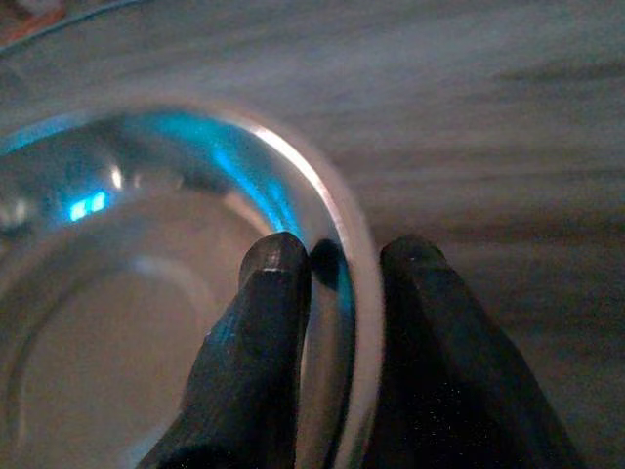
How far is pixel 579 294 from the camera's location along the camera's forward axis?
8.9 centimetres

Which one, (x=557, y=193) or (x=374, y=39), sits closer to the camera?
(x=557, y=193)

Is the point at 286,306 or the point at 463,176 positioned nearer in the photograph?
the point at 286,306

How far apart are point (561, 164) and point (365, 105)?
0.066 metres

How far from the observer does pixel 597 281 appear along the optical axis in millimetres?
90

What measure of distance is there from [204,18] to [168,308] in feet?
0.662

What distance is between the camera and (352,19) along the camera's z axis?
7.62 inches

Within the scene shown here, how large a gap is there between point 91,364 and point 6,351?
3.4cm

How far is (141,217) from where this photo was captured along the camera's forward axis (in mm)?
146

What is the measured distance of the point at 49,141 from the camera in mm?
138

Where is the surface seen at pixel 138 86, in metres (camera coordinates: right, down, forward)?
(-0.091, -0.075, 0.205)

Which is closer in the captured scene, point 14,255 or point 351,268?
point 351,268

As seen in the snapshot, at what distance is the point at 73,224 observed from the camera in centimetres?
14.9

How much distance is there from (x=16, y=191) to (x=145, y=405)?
96 millimetres

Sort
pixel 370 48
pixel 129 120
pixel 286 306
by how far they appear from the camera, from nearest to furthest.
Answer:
pixel 286 306 → pixel 129 120 → pixel 370 48

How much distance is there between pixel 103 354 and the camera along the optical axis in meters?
0.120

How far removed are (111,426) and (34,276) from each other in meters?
0.069

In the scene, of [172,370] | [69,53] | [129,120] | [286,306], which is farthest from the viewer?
[69,53]

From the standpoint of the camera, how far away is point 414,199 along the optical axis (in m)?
0.108

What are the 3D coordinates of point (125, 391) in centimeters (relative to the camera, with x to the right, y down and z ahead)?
(-5.3, 4.6, 11.1)

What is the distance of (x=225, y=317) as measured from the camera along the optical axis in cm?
6.9

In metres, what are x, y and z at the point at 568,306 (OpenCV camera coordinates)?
(0.057, 0.017, 0.087)

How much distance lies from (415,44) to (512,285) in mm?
117
